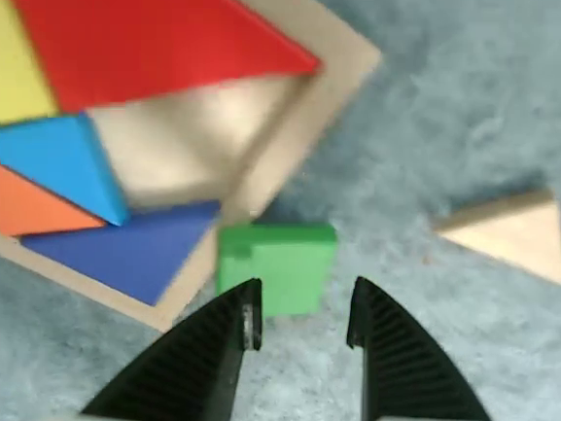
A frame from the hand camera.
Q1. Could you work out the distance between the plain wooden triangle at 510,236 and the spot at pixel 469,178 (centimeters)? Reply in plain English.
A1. Looks like 2.1 centimeters.

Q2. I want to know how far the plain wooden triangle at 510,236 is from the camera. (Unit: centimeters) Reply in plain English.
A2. 12.6 centimeters from the camera.

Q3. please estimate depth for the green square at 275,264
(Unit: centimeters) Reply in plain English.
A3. Looks like 13.1 centimeters.

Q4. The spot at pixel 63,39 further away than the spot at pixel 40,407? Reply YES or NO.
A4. NO

